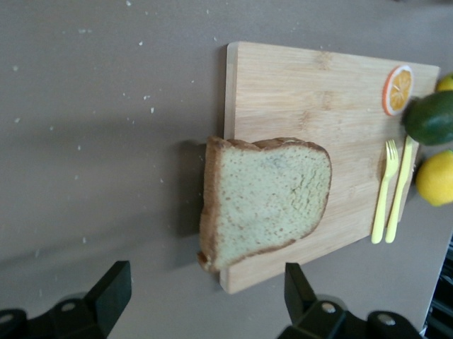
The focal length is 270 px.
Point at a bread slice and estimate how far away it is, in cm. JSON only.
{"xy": [267, 186], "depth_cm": 24.0}
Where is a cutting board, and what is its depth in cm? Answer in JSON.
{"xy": [320, 97], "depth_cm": 26.7}
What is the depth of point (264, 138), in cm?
24.7
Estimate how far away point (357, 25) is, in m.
0.286
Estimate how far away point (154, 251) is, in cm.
23.7
